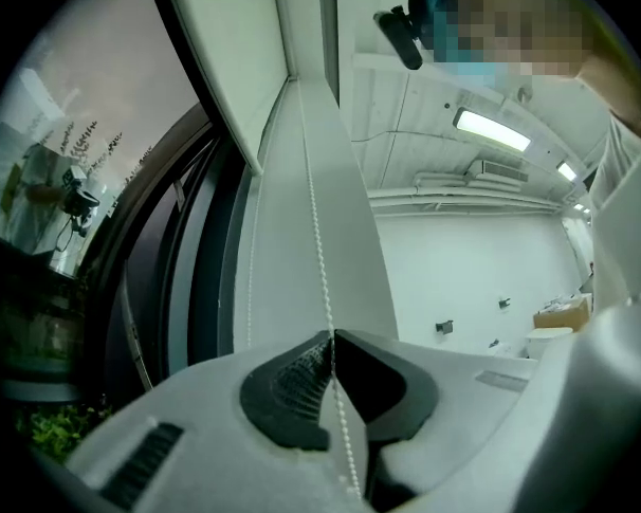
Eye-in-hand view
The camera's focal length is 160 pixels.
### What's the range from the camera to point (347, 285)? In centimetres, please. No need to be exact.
Looks like 21 centimetres.

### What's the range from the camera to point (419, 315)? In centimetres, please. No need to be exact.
Looks like 147 centimetres.

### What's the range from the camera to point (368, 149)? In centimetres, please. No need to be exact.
Looks like 138 centimetres.

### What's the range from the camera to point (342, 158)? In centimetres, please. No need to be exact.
Looks like 30 centimetres.

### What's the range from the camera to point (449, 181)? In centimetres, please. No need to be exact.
Looks like 149 centimetres.

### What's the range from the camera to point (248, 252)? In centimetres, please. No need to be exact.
Looks like 24 centimetres.

